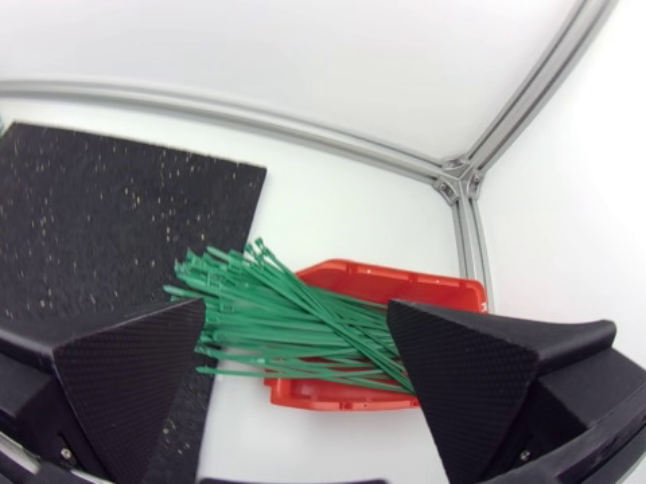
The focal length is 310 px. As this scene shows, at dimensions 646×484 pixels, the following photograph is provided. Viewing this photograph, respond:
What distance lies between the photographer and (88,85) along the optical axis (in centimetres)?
42.2

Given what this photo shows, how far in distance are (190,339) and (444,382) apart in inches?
3.12

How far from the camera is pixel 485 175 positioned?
0.522m

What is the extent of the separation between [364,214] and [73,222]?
0.452 metres

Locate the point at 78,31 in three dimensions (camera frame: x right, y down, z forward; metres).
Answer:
(-0.455, -0.397, 0.331)

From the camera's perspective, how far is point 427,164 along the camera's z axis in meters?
0.546

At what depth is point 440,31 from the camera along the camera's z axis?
0.344m

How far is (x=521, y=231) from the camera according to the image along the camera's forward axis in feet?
1.347

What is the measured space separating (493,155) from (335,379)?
0.462m

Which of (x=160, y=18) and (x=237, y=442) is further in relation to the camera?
(x=160, y=18)

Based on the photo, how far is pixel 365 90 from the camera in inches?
18.13

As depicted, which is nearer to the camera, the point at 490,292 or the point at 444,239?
the point at 490,292

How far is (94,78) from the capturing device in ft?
1.409

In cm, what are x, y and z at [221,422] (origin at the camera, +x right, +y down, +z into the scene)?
(-11.2, 21.0, 29.3)

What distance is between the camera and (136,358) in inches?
2.37

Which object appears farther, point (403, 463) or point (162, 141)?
point (162, 141)

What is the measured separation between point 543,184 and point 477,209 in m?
0.162

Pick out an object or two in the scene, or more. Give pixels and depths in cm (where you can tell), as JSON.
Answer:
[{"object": "red box", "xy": [421, 285], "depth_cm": 32.4}, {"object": "green ties", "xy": [284, 312]}]
